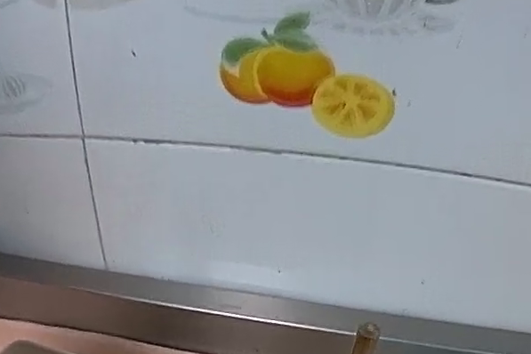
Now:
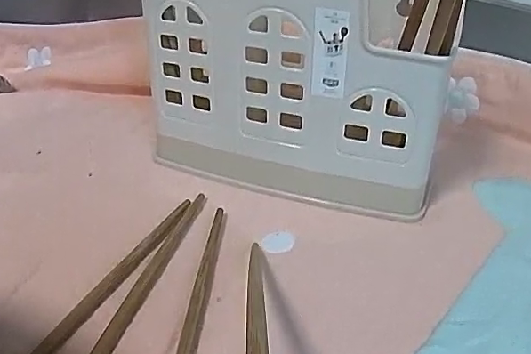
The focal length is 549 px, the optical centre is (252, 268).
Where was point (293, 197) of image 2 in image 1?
out of view
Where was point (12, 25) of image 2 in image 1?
out of view
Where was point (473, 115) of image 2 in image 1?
out of view
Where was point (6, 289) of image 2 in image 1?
out of view
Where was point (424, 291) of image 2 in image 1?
out of view
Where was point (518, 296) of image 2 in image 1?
out of view
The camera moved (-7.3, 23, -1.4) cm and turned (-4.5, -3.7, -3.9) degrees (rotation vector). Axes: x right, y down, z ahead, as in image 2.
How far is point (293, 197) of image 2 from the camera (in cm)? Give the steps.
In image 1: out of view, so can't triangulate
Estimated depth ≈ 34.8 cm
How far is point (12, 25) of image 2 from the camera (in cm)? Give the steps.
In image 1: out of view, so can't triangulate
Estimated depth ≈ 51.0 cm
